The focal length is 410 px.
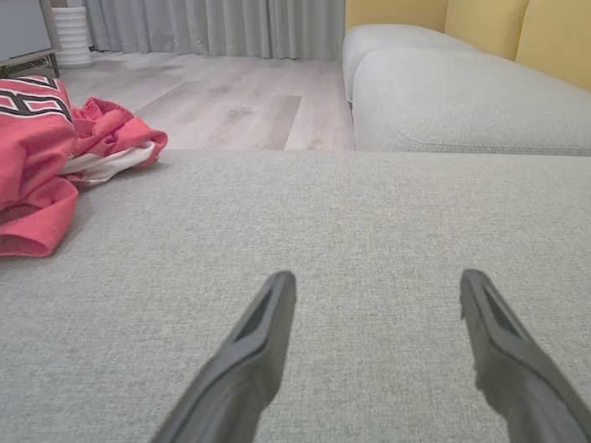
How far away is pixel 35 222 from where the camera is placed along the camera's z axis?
0.290m

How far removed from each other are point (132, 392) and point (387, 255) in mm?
155

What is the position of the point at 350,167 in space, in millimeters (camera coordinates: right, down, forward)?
(54, -52, 401)

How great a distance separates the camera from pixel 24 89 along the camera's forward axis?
34.3 cm

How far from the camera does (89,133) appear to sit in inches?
15.92

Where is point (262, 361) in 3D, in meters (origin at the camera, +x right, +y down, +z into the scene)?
(-0.006, 0.027, 0.081)

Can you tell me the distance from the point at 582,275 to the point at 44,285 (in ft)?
1.050

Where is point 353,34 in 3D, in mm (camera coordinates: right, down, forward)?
(320, -1024, 2298)

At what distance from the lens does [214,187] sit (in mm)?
366

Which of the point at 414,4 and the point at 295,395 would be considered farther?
the point at 414,4

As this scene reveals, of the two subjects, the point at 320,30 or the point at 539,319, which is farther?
the point at 320,30

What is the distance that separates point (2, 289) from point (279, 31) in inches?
145.87

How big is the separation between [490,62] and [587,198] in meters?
1.002

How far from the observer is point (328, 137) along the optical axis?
68.50 inches

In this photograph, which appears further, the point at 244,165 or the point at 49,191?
the point at 244,165

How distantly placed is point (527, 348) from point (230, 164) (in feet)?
1.256

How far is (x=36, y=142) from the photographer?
0.311 meters

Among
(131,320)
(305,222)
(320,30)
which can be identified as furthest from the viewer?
(320,30)

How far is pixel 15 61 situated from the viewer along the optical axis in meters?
2.451

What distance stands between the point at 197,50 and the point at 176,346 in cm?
390.2

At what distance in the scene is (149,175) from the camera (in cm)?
40.8

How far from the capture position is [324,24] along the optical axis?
138.82 inches

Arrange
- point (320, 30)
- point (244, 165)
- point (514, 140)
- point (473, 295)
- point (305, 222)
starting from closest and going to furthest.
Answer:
point (473, 295) < point (305, 222) < point (244, 165) < point (514, 140) < point (320, 30)
